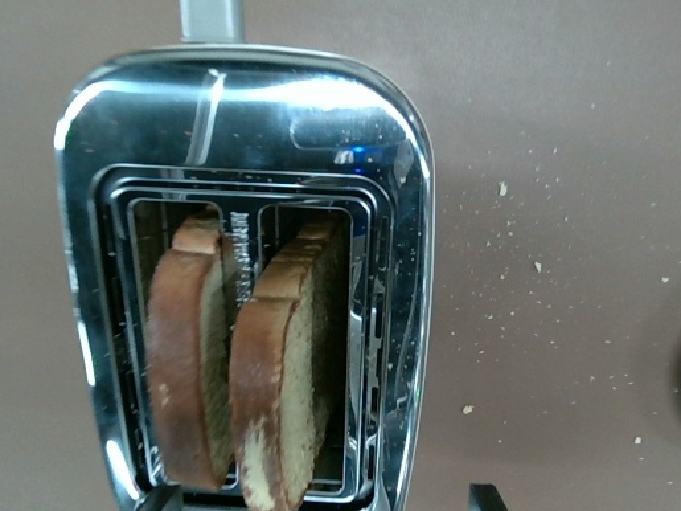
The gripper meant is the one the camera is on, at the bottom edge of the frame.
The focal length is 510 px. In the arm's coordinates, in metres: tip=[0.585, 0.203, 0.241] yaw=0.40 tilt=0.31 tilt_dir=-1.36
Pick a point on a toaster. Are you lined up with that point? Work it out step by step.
Toaster: pixel (269, 135)
Going straight down, the gripper lands at: (345, 385)
Gap right in the picture: about -0.025 m
Gap up in the picture: about 0.105 m
Picture right, in the arm's axes = (cos(yaw), sin(yaw)) = (cos(0.40), sin(0.40)) = (0.921, 0.389)
Picture up, in the arm's axes = (-sin(yaw), cos(yaw)) = (-0.389, 0.921)
Move = gap right * picture right + gap up * picture up = -0.025 * (0.921, 0.389) + 0.105 * (-0.389, 0.921) = (-0.064, 0.087) m
Goal = tip + move = (0.585, 0.203) + (-0.064, 0.087) = (0.521, 0.290) m
Distance to move = sqrt((-0.064)^2 + 0.087^2) = 0.108 m
Lined up (within 0.02 m)? 0.108 >= 0.02, so no
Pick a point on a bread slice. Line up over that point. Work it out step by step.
Bread slice: pixel (290, 338)
Going straight down, the gripper lands at: (345, 385)
Gap right in the picture: about -0.017 m
Gap up in the picture: about 0.037 m
Picture right, in the arm's axes = (cos(yaw), sin(yaw)) = (cos(0.40), sin(0.40)) = (0.921, 0.389)
Picture up, in the arm's axes = (-sin(yaw), cos(yaw)) = (-0.389, 0.921)
Move = gap right * picture right + gap up * picture up = -0.017 * (0.921, 0.389) + 0.037 * (-0.389, 0.921) = (-0.030, 0.027) m
Goal = tip + move = (0.585, 0.203) + (-0.030, 0.027) = (0.555, 0.230) m
Distance to move = sqrt((-0.030)^2 + 0.027^2) = 0.040 m
Lined up already (within 0.02 m)? 0.040 >= 0.02, so no
